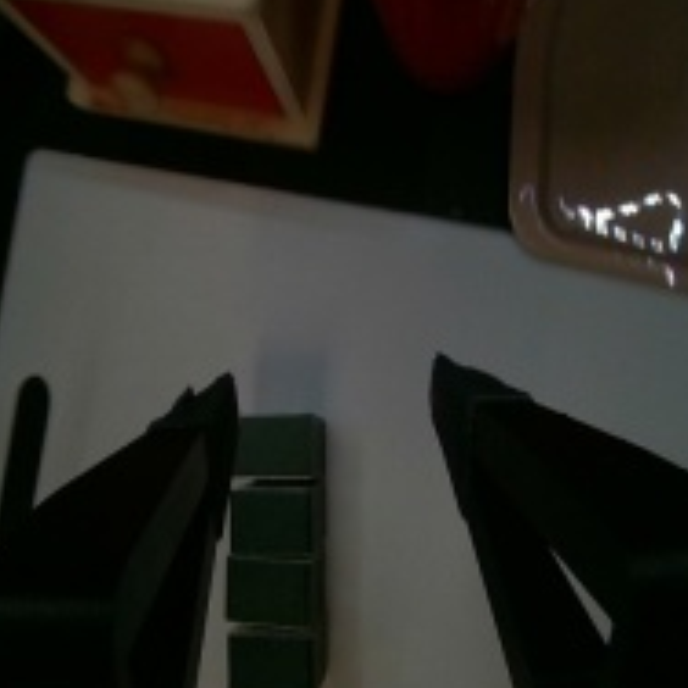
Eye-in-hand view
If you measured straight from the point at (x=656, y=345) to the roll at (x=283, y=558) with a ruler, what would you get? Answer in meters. ~0.18 meters
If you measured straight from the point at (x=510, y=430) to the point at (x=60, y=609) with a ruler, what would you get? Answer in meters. ~0.08 meters
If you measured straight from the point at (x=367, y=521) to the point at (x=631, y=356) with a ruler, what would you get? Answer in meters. ~0.13 meters
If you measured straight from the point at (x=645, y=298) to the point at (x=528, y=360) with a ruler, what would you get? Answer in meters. ~0.06 meters
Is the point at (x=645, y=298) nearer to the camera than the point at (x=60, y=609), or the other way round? the point at (x=60, y=609)
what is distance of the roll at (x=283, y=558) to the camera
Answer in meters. ~0.23 meters
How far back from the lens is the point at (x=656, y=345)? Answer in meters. ~0.27 meters
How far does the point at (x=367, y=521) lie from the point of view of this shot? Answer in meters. ~0.28 meters
